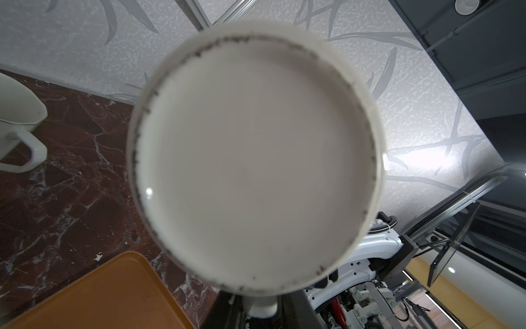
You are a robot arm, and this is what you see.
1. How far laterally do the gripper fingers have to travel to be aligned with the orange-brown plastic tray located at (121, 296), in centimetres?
Approximately 22.2 cm left.
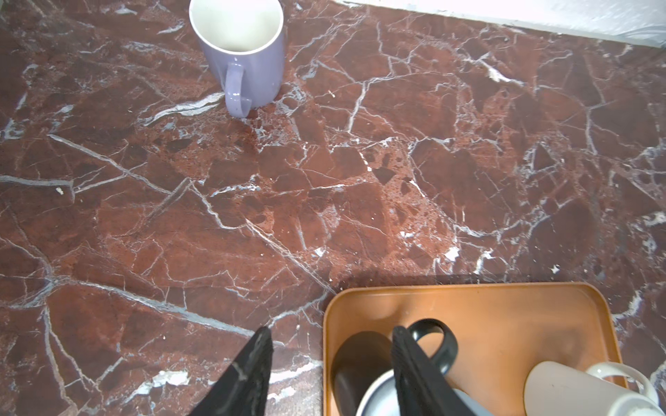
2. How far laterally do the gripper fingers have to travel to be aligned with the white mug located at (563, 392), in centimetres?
Approximately 24.6 cm right.
